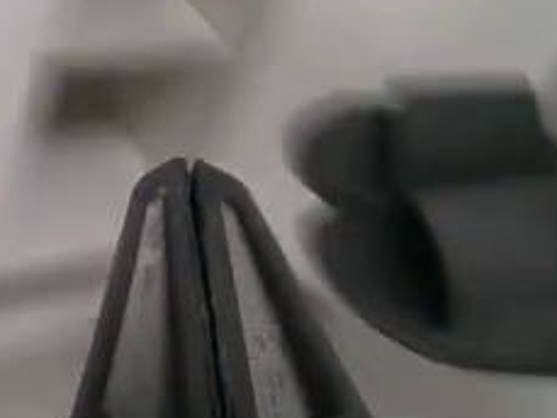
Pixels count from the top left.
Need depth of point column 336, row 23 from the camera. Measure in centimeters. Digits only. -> 62.6
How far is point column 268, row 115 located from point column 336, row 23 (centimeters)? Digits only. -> 9.8
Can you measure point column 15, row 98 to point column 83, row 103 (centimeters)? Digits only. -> 33.9
